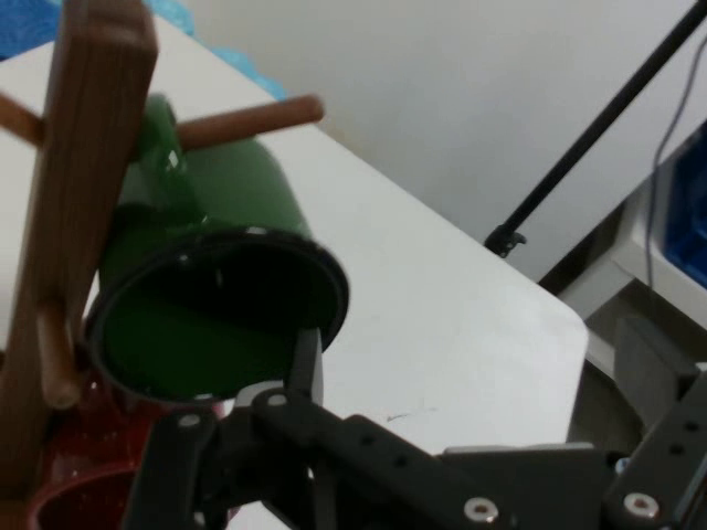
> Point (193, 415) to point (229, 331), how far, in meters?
Approximately 0.149 m
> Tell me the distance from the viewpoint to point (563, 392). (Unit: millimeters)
Approximately 658 mm
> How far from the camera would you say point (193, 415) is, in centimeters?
Approximately 13.3 cm
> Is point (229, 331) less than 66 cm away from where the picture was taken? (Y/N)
Y
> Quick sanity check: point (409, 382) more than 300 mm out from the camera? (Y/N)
Y
